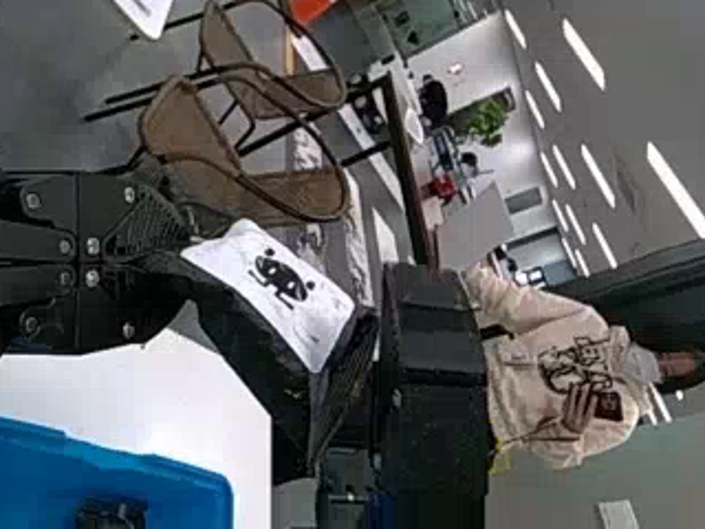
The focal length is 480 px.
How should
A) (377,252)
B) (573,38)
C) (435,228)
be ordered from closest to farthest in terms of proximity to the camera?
1. (435,228)
2. (377,252)
3. (573,38)

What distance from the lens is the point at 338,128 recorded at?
15.976ft

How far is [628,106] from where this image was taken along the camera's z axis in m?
5.146

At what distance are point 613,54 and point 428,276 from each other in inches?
234.50

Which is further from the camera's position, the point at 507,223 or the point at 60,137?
the point at 60,137

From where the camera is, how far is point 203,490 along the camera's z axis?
482mm

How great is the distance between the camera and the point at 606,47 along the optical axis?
5.099 meters

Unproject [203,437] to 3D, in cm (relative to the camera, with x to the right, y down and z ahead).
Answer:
(-19.0, 22.1, 60.2)

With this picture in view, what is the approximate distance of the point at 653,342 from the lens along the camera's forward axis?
5.102 feet

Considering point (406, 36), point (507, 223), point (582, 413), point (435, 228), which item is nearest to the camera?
point (507, 223)

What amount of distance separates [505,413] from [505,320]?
0.330m

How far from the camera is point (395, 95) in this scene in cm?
190.7

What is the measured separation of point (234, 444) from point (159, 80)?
79.16 inches

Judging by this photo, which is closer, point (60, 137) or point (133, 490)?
point (133, 490)

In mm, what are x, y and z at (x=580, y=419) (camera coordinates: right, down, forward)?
(660, 451, 1398)

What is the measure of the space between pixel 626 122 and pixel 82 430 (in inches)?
243.37

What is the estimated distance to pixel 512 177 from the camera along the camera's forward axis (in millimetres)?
10598

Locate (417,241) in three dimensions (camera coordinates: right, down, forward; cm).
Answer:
(19.5, -7.0, 145.4)

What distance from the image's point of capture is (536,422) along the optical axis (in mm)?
1498

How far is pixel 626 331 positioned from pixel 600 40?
481.7 cm

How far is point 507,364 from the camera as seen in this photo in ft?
5.205

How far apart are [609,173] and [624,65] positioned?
2.150 meters

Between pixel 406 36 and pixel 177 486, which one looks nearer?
pixel 177 486
